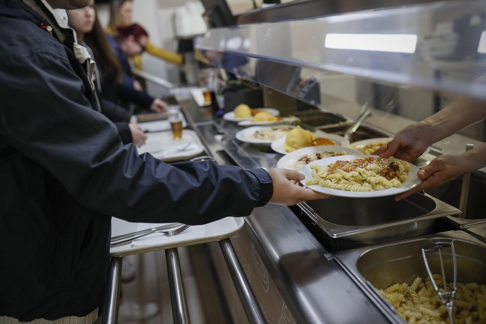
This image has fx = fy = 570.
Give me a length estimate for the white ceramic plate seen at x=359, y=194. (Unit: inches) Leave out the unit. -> 10.0
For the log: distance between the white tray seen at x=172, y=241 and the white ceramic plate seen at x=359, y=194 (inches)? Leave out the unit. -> 16.5
